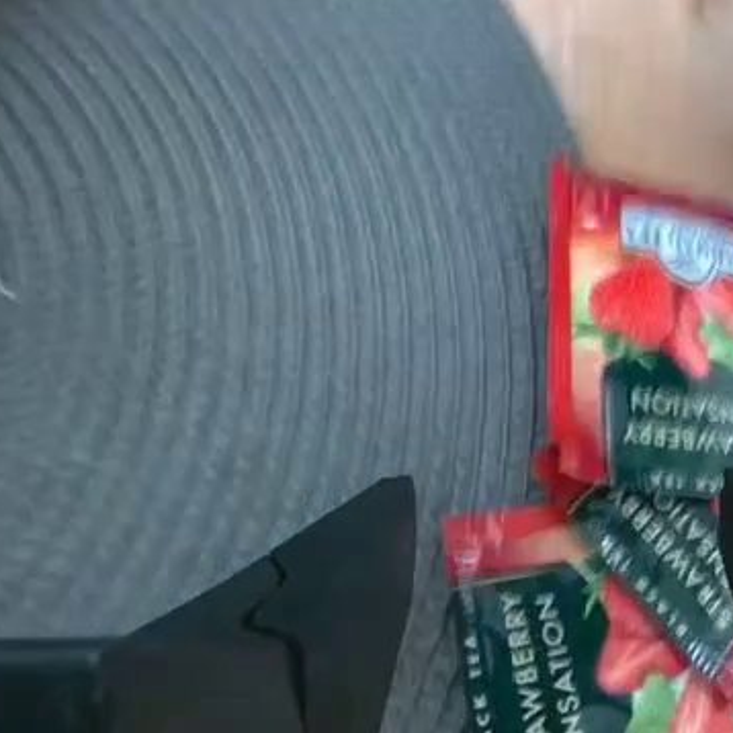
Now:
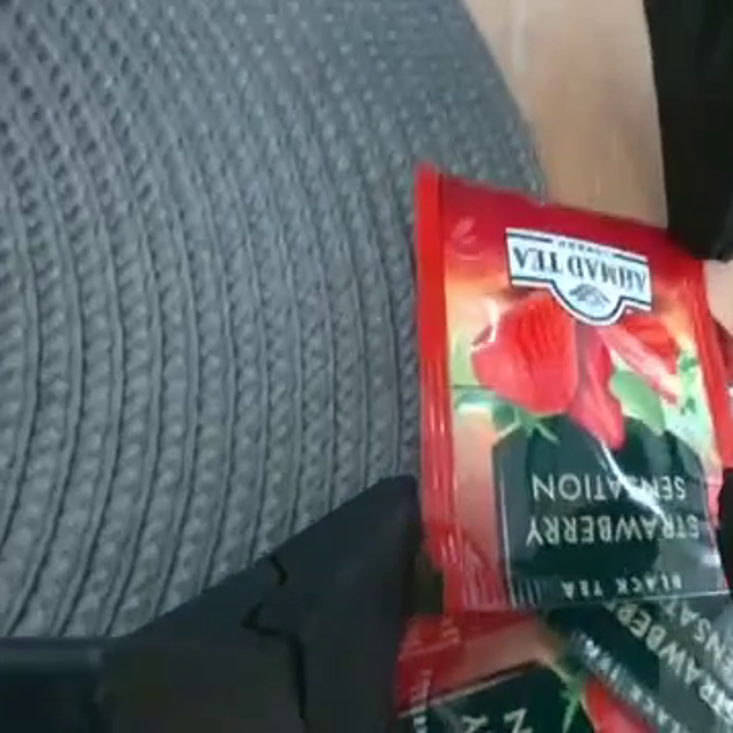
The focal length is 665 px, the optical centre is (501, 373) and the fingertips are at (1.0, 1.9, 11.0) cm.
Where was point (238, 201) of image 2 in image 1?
[336, 199]
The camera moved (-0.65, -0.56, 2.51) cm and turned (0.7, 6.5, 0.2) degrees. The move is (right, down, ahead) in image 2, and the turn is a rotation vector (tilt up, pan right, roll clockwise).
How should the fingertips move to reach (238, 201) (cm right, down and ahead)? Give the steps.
In image 1: (336, 199)
Lens distortion: small, but the shift is too small to rely on once the turn is undone
Depth by eye ~ 11.6 cm
Right of the camera = (x - centre x) * depth / focal length = (238 - 501) * 11.6 / 665 = -4.6 cm
Down from the camera = (y - centre y) * depth / focal length = (201 - 373) * 11.6 / 665 = -3.0 cm
Offset = (right, down, depth) - fingertips = (-4.6, -3.0, 11.6) - (1.0, 1.9, 11.0) = (-5.6, -4.9, 0.6) cm
Would the fingertips close on that exact spot? no
